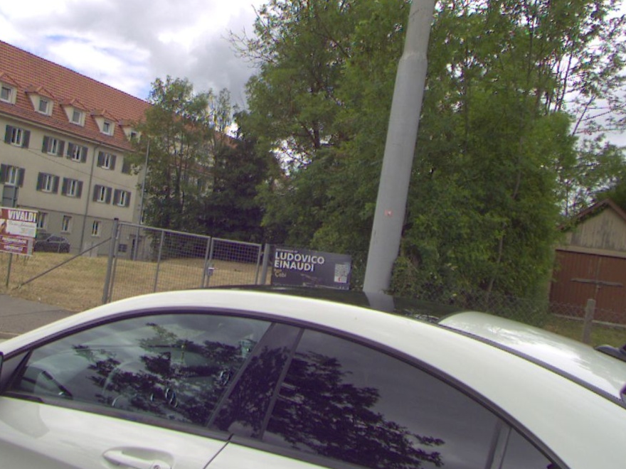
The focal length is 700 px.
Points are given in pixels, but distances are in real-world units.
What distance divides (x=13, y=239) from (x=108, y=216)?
1961 inches

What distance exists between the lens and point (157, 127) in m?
42.1

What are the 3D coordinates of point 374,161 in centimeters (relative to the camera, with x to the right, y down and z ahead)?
(95, -114, 1164)

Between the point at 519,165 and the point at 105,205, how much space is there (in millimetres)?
52972

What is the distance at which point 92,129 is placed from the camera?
58732 mm

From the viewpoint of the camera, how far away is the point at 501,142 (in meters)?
12.0

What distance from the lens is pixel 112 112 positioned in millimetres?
63878

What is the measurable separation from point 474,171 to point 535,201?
108cm

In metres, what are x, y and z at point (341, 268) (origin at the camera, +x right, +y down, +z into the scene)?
(0.39, 0.49, 10.76)

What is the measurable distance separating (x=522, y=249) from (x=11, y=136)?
45.0m

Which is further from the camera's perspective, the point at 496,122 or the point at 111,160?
the point at 111,160

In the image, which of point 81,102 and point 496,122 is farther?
point 81,102

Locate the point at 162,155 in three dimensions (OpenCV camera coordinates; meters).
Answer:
(-8.97, -4.53, 40.93)

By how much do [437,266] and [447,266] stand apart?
6.7 inches

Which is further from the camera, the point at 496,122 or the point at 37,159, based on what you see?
the point at 37,159

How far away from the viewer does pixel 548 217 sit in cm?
1429

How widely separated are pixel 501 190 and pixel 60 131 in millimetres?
47956

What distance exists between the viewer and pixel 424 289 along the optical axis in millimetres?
9837

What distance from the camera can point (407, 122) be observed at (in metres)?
9.77

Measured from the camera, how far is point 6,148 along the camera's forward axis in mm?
49393

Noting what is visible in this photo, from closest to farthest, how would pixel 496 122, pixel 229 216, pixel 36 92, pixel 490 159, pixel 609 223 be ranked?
pixel 490 159 → pixel 496 122 → pixel 609 223 → pixel 229 216 → pixel 36 92

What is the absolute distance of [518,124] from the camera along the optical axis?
1199 cm

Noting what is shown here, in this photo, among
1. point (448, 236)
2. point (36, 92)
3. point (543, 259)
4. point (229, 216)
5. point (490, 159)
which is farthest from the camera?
point (36, 92)
